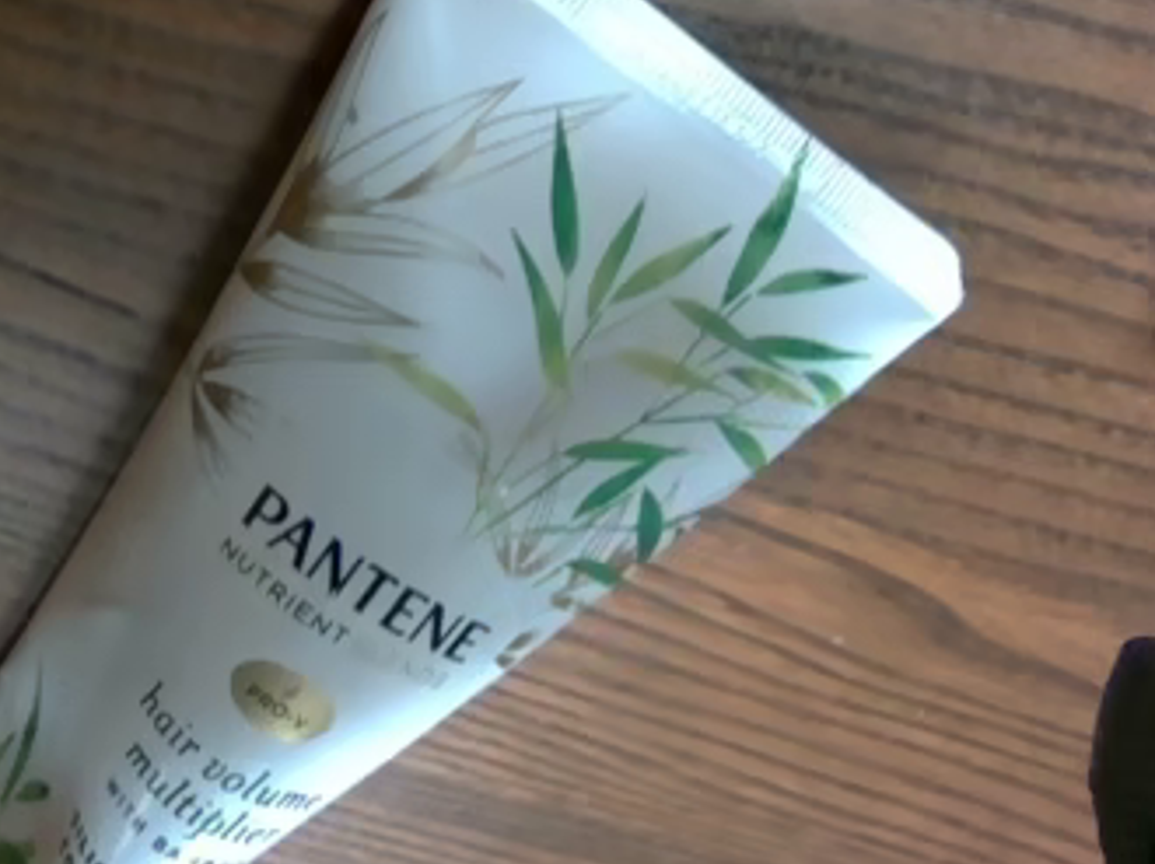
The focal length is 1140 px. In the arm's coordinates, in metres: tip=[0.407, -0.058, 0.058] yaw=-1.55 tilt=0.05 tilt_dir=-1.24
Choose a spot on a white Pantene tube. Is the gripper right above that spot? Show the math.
White Pantene tube: pixel (572, 285)
Going straight down, the gripper lands at: (458, 479)
Error right in the image ≈ 0.012 m
Error up in the image ≈ 0.019 m
Image right, in the arm's axes = (cos(yaw), sin(yaw)) = (cos(-1.55), sin(-1.55)) = (0.021, -1.000)
Image up, in the arm's axes = (-sin(yaw), cos(yaw)) = (1.000, 0.021)
Move = error right · image right + error up · image up = 0.012 · (0.021, -1.000) + 0.019 · (1.000, 0.021) = (0.019, -0.012) m
Target = tip + move = (0.407, -0.058) + (0.019, -0.012) = (0.426, -0.070) m
Length of the move = √(0.019² + (-0.012)²) = 0.022 m
Lined up (within 0.02 m)? 0.022 ≥ 0.02, so no
